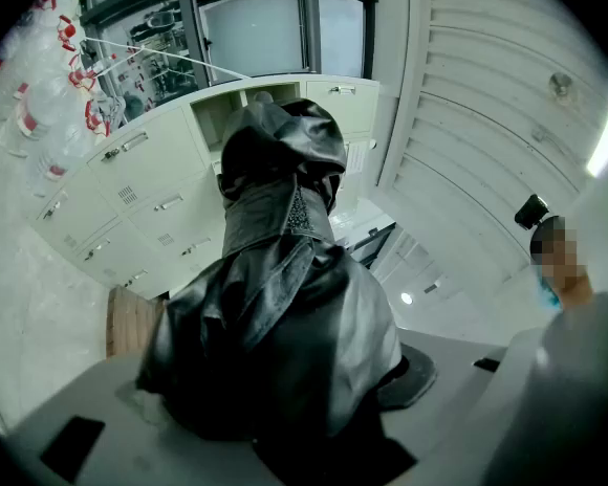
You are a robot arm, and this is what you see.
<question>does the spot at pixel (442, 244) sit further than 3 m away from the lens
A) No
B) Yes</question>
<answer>A) No</answer>
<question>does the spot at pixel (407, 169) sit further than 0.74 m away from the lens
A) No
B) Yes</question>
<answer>B) Yes</answer>
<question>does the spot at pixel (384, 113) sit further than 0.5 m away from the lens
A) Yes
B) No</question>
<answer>A) Yes</answer>
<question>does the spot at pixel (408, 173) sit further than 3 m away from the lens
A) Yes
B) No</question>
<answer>B) No</answer>
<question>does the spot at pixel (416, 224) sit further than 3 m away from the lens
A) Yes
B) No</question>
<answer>B) No</answer>
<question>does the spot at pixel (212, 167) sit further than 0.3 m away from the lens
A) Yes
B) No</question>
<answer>A) Yes</answer>
